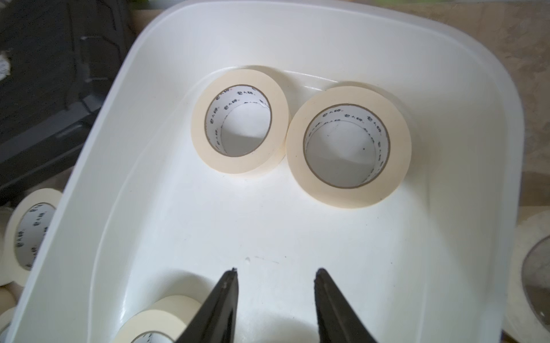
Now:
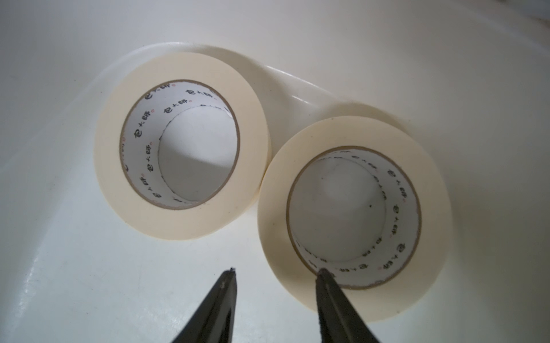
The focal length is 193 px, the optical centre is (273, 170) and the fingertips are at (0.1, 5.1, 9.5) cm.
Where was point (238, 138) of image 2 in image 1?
[270, 111]
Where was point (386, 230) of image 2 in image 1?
[376, 162]
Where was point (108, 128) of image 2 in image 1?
[197, 118]
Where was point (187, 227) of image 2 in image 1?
[243, 165]
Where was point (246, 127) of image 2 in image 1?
[275, 105]
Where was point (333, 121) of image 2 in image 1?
[326, 91]
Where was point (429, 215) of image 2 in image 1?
[395, 138]
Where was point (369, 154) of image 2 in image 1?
[352, 108]
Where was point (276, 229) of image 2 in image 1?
[298, 159]
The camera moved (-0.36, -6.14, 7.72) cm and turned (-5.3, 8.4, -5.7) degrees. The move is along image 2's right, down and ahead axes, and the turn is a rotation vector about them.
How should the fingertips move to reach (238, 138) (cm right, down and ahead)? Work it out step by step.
In image 1: (270, 111)
Lens distortion: small
Corrected for the turn = (270, 111) rotated by (5.3, -8.4, 5.7) degrees = (248, 89)
Disparity in y = 89 - 138 = -49 px
Pixels from centre = 89 - 170 = -81 px
Depth = (focal length * move down - pixels from centre * move ahead) / disparity = (193 * (-6.14) - (-81) * 7.72) / (-49) = (-1185.02 - (-625.32)) / (-49) = -559.7 / (-49) = 11.4 cm
Right of the camera = (x - centre x) * depth / focal length = (238 - 273) * 11.4 / 193 = -2.1 cm
Down from the camera = (y - centre y) * depth / focal length = (138 - 170) * 11.4 / 193 = -1.9 cm
From the fingertips = (right, down, depth) - fingertips = (-2.1, -1.9, 11.4) - (0.1, 5.1, 9.5) = (-2.2, -7.0, 1.9) cm
Would closing now pinch that exact spot? no
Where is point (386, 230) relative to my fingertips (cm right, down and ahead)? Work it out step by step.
In image 1: (376, 162)
Lens distortion: small
Corrected for the turn = (376, 162) rotated by (5.3, -8.4, 5.7) degrees = (344, 153)
Disparity in y = 153 - 230 = -77 px
Pixels from centre = 153 - 170 = -17 px
Depth = (focal length * move down - pixels from centre * move ahead) / disparity = (193 * (-6.14) - (-17) * 7.72) / (-77) = (-1185.02 - (-131.24)) / (-77) = -1053.78 / (-77) = 13.7 cm
Right of the camera ≈ 8.0 cm
Down from the camera ≈ 4.0 cm
From the fingertips = (right, down, depth) - fingertips = (8.0, 4.0, 13.7) - (0.1, 5.1, 9.5) = (7.9, -1.1, 4.2) cm
Would closing now pinch that exact spot? no
